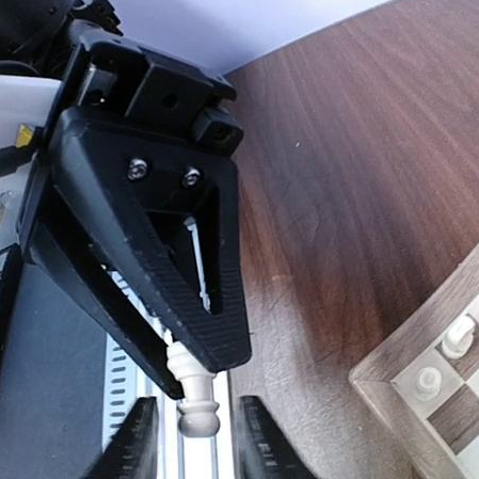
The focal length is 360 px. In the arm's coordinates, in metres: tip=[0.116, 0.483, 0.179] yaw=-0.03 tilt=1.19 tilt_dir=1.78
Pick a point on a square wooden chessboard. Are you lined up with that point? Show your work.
Square wooden chessboard: pixel (467, 433)
Going straight down, the gripper lands at: (197, 413)
Error right in the picture ≈ 0.089 m
Error up in the picture ≈ -0.020 m
Picture right, in the arm's axes = (cos(yaw), sin(yaw)) = (cos(-0.03), sin(-0.03)) = (1.000, -0.030)
Picture up, in the arm's axes = (-sin(yaw), cos(yaw)) = (0.030, 1.000)
Move = error right × picture right + error up × picture up = 0.089 × (1.000, -0.030) + (-0.020) × (0.030, 1.000) = (0.088, -0.023) m
Goal = tip + move = (0.116, 0.483) + (0.088, -0.023) = (0.204, 0.460) m
Length of the move = √(0.088² + (-0.023)²) = 0.091 m
Lined up (within 0.02 m)? 0.091 ≥ 0.02, so no
